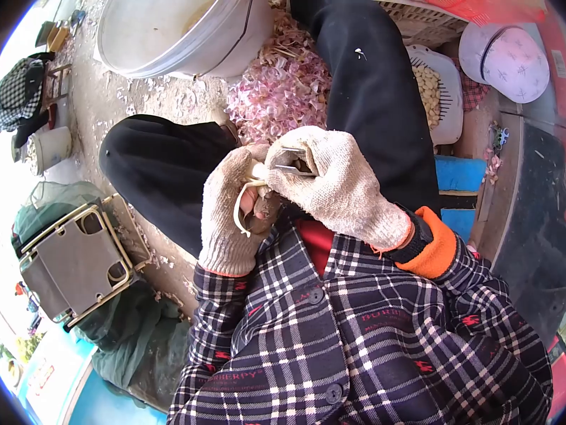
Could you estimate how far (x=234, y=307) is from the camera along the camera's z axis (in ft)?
0.788

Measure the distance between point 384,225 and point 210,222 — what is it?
0.163 m

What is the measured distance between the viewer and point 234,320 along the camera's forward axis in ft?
0.786

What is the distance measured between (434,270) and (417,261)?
2.5 centimetres

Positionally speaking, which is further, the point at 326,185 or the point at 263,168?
the point at 263,168

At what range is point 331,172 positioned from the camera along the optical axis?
0.159 metres

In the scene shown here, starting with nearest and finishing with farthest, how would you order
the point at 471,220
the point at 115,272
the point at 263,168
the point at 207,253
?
the point at 263,168 → the point at 207,253 → the point at 471,220 → the point at 115,272

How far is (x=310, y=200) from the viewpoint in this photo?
0.161 m

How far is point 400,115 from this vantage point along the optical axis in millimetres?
208

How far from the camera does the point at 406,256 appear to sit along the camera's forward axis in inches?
7.31

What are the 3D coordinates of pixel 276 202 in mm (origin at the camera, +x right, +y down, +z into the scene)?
(-7, -10, 220)

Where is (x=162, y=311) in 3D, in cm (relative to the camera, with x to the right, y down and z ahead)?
(-89.6, 72.2, 130.3)

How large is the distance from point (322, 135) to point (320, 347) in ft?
0.511

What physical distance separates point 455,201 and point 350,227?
0.438 meters

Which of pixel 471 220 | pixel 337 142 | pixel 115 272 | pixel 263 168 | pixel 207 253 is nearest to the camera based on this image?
pixel 337 142

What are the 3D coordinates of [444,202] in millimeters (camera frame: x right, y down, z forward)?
(390, -26, 422)

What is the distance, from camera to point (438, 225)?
17.8 centimetres

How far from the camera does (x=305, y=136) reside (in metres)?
0.160

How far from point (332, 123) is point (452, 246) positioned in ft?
0.731

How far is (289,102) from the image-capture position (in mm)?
471

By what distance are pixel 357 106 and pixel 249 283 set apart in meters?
0.255

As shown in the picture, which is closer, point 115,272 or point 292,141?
point 292,141
